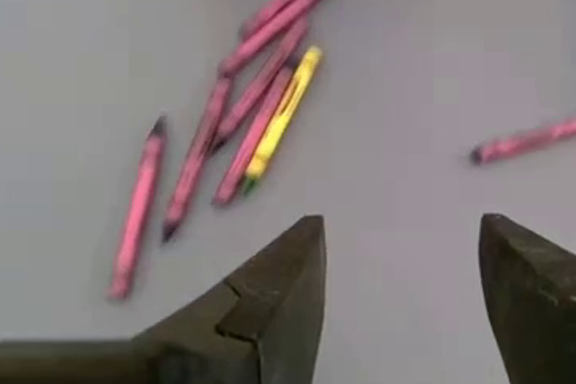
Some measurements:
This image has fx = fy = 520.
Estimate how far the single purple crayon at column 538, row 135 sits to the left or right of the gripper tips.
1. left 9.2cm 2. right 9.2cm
2.
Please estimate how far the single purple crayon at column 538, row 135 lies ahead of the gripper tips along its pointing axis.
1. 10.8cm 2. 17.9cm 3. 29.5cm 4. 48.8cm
2.
